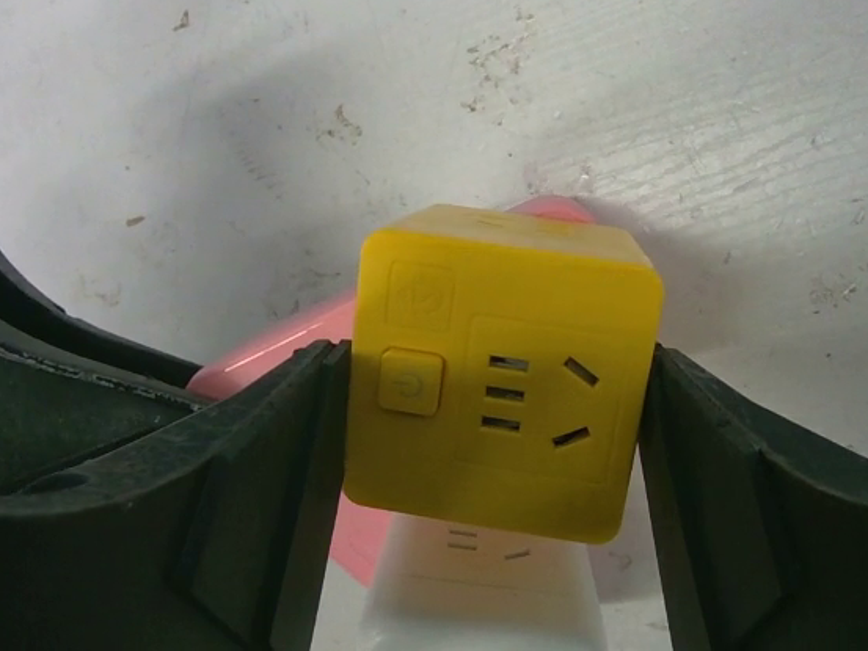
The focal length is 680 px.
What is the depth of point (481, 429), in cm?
13.3
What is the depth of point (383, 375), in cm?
13.2
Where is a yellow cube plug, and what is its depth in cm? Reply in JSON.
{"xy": [504, 369], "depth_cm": 13.0}
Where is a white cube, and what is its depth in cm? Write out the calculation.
Position in the image: (474, 589)
Edges: (374, 582), (594, 582)
Apparent size = 594 − 374 = 220 px
Real size ≈ 5.4 cm
Distance from the camera = focal length × real size ÷ apparent size = 680 × 5.4 ÷ 220 = 16.7 cm
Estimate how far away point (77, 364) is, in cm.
17.3
